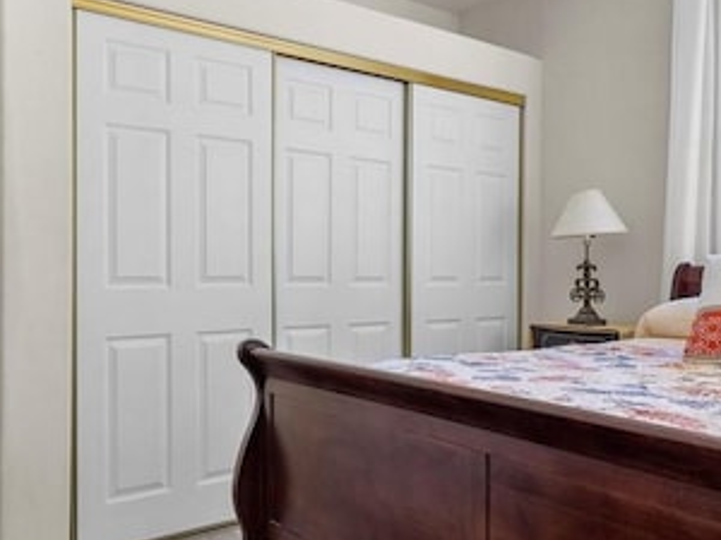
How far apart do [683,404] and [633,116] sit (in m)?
2.70

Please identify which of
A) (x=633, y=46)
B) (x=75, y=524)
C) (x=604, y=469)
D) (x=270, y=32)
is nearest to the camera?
(x=604, y=469)

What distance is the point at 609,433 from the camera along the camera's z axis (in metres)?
1.07

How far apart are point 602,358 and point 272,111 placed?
1780mm

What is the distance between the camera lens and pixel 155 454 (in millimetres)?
2881

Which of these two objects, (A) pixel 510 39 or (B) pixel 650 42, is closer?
(B) pixel 650 42

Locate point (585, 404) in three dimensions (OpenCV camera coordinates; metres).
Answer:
(0.45, 0.27, 1.44)

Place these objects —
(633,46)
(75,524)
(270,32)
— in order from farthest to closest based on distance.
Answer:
(633,46) → (270,32) → (75,524)

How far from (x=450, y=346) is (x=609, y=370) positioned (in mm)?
1979

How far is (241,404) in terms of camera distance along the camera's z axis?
3.15 m

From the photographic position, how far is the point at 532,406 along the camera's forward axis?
119 cm

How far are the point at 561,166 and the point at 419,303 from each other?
1.26 m

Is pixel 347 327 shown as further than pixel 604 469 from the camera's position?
Yes

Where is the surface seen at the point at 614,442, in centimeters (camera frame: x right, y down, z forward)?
(37, 25, 106)

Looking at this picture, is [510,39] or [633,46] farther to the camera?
[510,39]

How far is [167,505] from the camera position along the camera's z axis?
9.54ft

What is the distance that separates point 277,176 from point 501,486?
221cm

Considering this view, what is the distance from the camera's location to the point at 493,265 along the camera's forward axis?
4.17 m

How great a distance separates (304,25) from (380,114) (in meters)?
0.59

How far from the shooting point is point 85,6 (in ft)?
8.90

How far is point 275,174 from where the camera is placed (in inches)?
127

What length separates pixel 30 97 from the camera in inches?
101

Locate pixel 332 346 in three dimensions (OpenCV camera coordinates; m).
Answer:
(-0.13, 0.37, 3.47)
